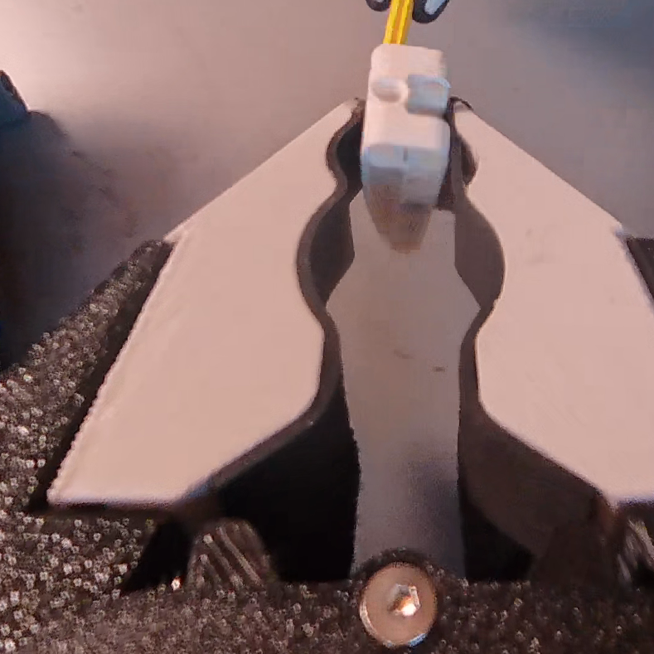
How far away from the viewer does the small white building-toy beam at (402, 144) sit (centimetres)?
11.3 centimetres.
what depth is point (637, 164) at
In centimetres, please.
16.6 centimetres.
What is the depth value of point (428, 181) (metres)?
0.118 metres.
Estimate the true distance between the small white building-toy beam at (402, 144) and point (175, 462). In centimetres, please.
6.6 centimetres.
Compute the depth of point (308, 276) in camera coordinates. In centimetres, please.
9.3 centimetres.
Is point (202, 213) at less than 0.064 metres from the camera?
No.
